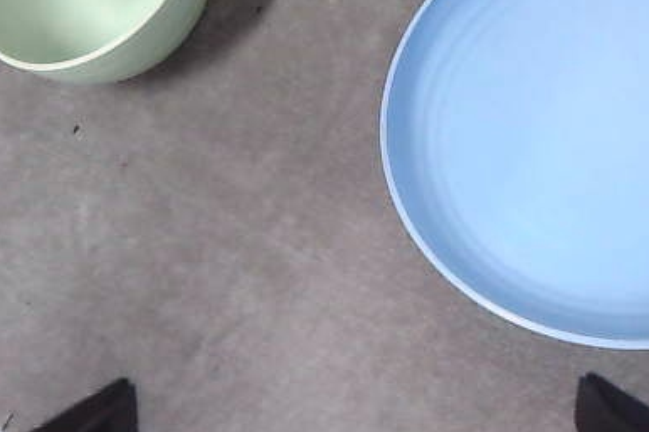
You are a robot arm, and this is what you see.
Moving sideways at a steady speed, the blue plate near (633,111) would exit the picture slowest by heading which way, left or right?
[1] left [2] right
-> 1
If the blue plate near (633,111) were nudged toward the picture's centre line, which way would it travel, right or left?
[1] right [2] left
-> 2
